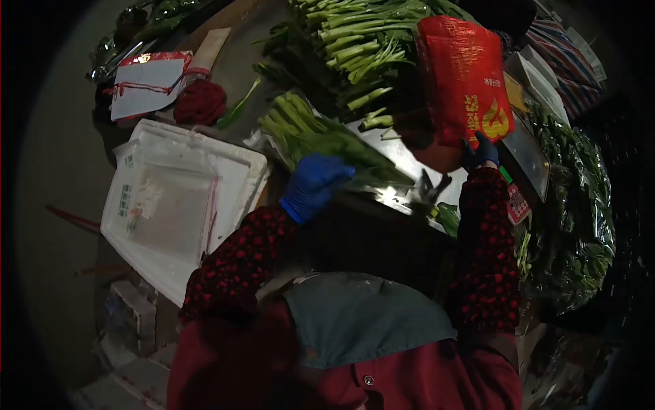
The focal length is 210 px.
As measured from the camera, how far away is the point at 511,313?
0.585ft

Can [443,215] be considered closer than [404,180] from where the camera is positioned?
No

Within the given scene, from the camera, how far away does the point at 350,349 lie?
0.179 metres

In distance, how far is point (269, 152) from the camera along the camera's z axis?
520 mm

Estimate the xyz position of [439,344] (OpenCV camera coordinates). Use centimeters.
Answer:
(11.0, 13.5, 17.3)

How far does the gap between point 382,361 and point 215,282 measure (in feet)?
0.805

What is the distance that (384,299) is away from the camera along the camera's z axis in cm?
26.5

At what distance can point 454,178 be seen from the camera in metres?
0.543

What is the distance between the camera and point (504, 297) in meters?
0.194

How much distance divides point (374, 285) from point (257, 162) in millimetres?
379

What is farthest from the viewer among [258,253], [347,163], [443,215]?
[443,215]

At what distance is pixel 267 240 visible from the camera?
0.308 metres

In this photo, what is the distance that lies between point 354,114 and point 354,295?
1.547 ft

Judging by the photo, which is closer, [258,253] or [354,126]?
[258,253]

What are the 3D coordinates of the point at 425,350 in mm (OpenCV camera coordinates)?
(92, 137, 170)

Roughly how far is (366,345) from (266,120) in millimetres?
533

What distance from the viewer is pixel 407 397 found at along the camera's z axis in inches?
4.96

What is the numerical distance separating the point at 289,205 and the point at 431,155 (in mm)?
488

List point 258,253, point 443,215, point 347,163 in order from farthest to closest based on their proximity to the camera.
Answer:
1. point 443,215
2. point 347,163
3. point 258,253

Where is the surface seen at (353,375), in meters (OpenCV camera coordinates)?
(0.016, 0.147, 0.154)

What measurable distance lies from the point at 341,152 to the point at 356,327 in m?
0.299

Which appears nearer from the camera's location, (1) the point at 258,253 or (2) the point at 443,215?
(1) the point at 258,253

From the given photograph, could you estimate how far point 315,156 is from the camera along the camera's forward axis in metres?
0.382
